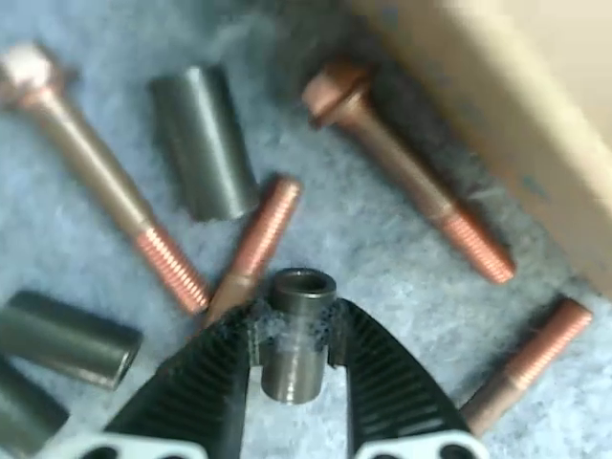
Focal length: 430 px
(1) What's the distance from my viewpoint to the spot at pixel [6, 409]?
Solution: 11.5 centimeters
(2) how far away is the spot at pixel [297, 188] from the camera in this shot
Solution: 10.5 centimeters
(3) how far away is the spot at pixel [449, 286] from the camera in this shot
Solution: 11.6 centimeters
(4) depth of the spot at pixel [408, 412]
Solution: 8.4 centimeters
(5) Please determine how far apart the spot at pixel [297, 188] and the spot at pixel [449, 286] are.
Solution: 4.9 centimeters
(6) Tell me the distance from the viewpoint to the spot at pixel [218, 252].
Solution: 11.3 centimeters
